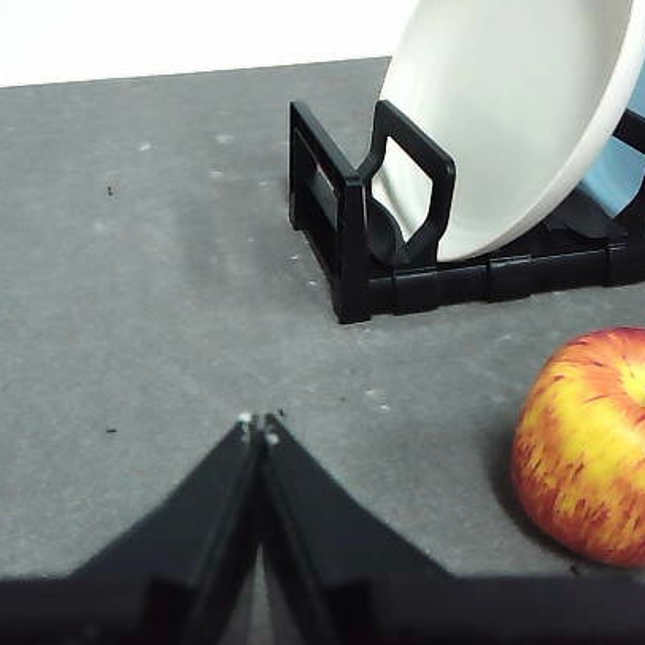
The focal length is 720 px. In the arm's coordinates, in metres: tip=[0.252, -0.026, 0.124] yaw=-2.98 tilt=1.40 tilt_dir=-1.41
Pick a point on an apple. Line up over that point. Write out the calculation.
Apple: at (633, 451)
Spot straight below the gripper: below the image
Offset right in the image ≈ 0.107 m
Offset up in the image ≈ 0.059 m
Image right, in the arm's axes = (cos(yaw), sin(yaw)) = (cos(-2.98), sin(-2.98)) = (-0.987, -0.161)
Image up, in the arm's axes = (-sin(yaw), cos(yaw)) = (0.161, -0.987)
Move = offset right × image right + offset up × image up = 0.107 × (-0.987, -0.161) + 0.059 × (0.161, -0.987) = (-0.096, -0.075) m
Goal = tip + move = (0.252, -0.026) + (-0.096, -0.075) = (0.156, -0.101) m
Distance to move = √((-0.096)² + (-0.075)²) = 0.122 m
Lined up to begin with (within 0.02 m)? 0.122 ≥ 0.02, so no
